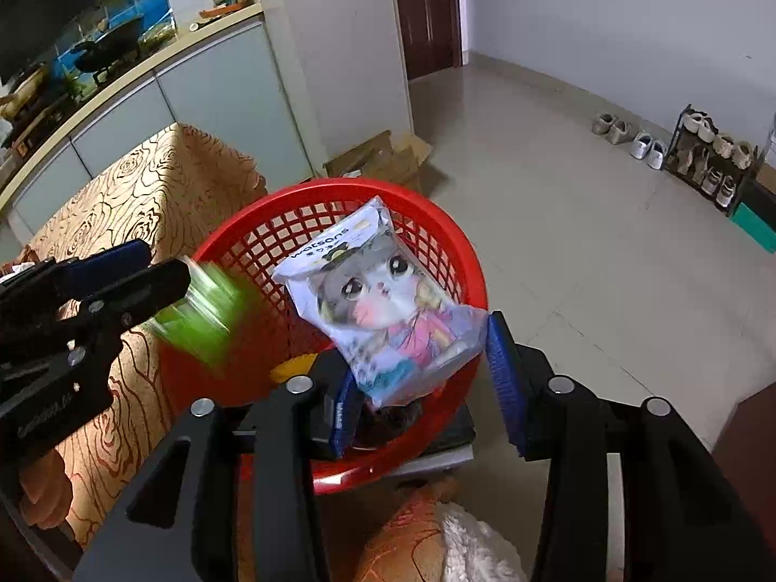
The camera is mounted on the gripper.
- farther item, the crinkled white plastic packet vs the red basket: red basket
- the crinkled white plastic packet measured width (centimetres): 3.4
